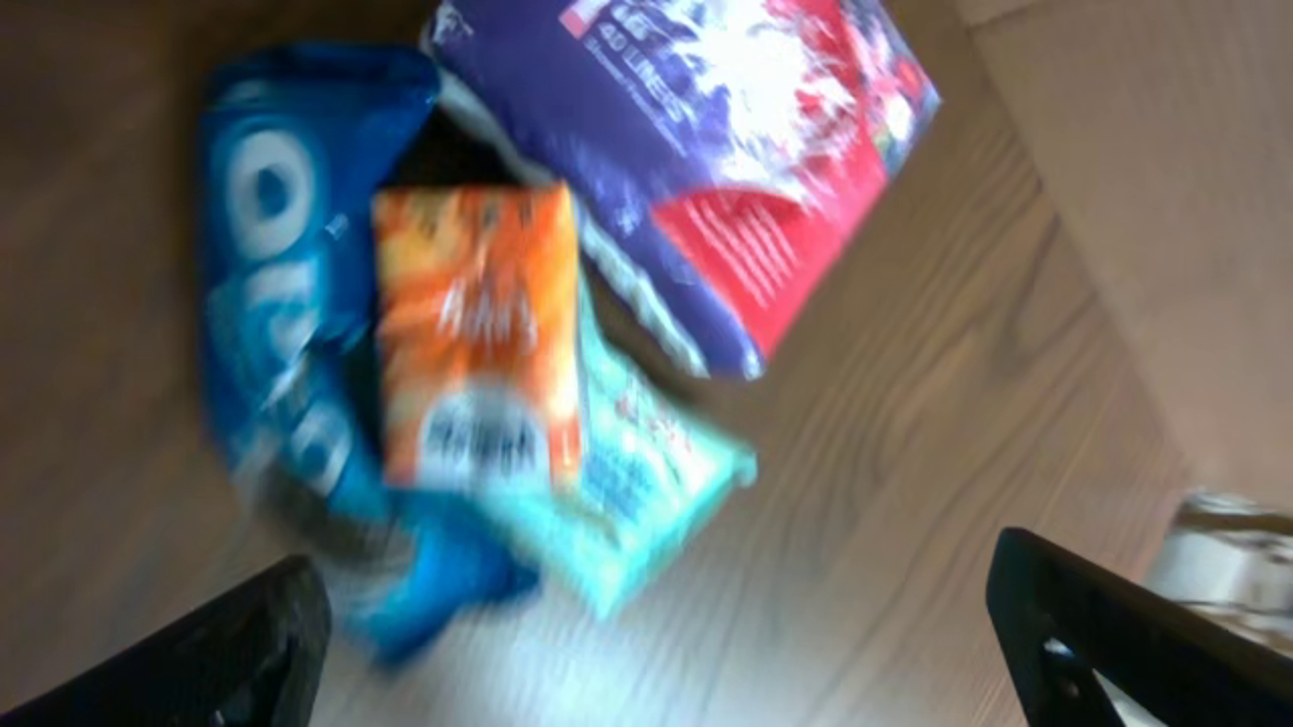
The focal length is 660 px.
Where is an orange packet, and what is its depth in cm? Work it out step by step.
Pixel: (477, 243)
Endpoints: (474, 188), (483, 489)
Apparent size = √((483 − 474)² + (489 − 188)²) = 301 px
True size ≈ 7.7 cm
Distance = focal length × true size ÷ apparent size = 660 × 7.7 ÷ 301 = 16.9 cm
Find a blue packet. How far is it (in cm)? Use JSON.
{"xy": [316, 114], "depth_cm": 16.1}
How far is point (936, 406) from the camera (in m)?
0.331
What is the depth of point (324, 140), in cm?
16.0
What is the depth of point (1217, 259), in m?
0.319
